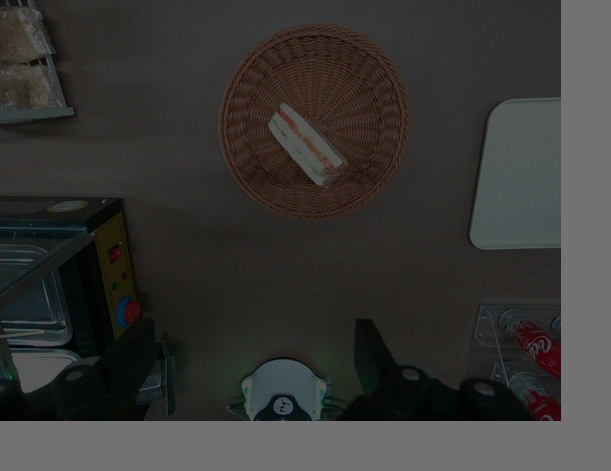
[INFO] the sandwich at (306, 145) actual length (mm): 138
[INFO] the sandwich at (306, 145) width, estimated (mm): 54
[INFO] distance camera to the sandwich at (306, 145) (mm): 481
